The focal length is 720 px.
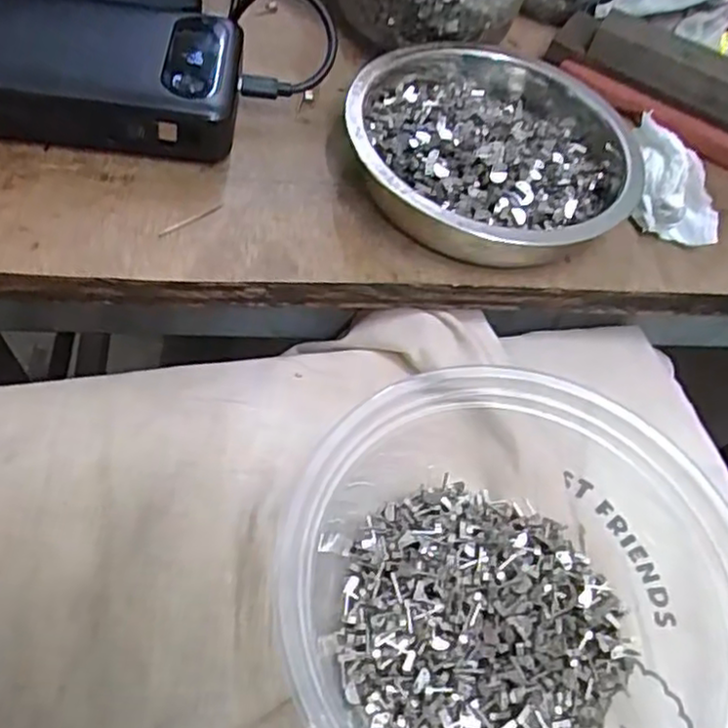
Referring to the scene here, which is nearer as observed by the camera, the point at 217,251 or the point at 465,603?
the point at 465,603

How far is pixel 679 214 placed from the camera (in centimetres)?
29.6

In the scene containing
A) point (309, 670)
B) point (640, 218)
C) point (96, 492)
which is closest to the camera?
point (309, 670)

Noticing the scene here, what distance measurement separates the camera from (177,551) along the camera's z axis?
0.739 feet

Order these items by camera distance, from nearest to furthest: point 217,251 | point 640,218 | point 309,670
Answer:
1. point 309,670
2. point 217,251
3. point 640,218

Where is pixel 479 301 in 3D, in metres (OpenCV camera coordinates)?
(0.047, -0.025, 0.288)

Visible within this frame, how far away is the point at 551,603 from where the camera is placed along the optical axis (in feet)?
0.757

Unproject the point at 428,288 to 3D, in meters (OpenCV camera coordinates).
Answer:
(0.025, -0.029, 0.278)

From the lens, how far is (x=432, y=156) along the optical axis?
0.275 m

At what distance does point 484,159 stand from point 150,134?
130mm

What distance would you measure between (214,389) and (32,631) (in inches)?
3.94

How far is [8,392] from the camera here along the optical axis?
0.853ft

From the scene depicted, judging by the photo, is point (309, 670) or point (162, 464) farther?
point (162, 464)

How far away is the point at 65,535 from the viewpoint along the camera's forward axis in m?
0.224

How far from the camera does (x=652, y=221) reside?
0.306 m

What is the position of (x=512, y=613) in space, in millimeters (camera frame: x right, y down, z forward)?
(47, 78, 224)

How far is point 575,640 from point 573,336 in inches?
5.67

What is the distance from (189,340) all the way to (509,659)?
0.190m

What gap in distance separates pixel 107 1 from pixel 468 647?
292 millimetres

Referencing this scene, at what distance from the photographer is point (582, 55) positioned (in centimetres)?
35.4

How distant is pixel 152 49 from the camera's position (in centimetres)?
28.3

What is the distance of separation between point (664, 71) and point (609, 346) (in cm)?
13.8

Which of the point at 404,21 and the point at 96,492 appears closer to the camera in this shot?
the point at 96,492
